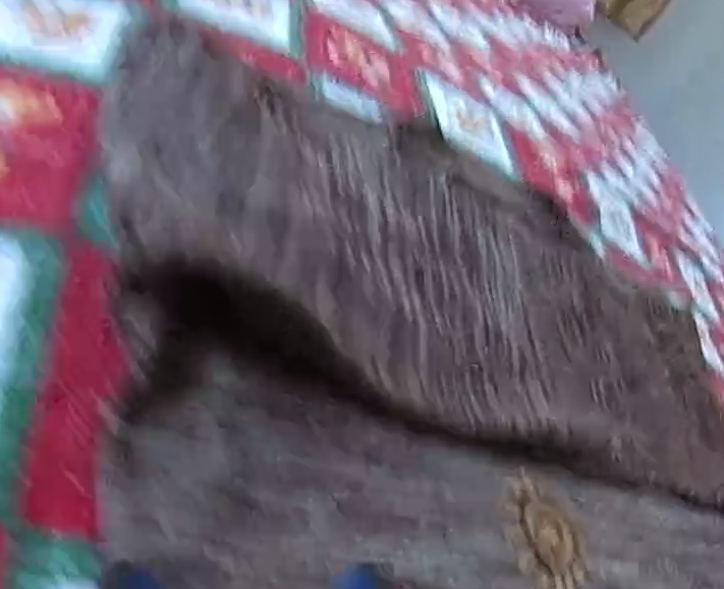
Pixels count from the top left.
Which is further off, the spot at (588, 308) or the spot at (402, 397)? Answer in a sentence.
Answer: Seen from the camera, of the spot at (588, 308) and the spot at (402, 397) the further one is the spot at (588, 308).
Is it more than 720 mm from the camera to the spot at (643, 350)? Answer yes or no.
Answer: No.
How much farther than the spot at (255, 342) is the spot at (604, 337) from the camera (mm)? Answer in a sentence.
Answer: The additional distance from the camera to the spot at (604, 337), beyond the spot at (255, 342), is 147 mm.
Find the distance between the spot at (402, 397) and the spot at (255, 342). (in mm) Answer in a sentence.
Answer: The spot at (255, 342) lies at a distance from the spot at (402, 397) of about 54 mm.
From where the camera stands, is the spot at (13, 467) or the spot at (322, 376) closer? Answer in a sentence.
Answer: Weighing the spot at (13, 467) against the spot at (322, 376) for camera distance, the nearer is the spot at (13, 467).
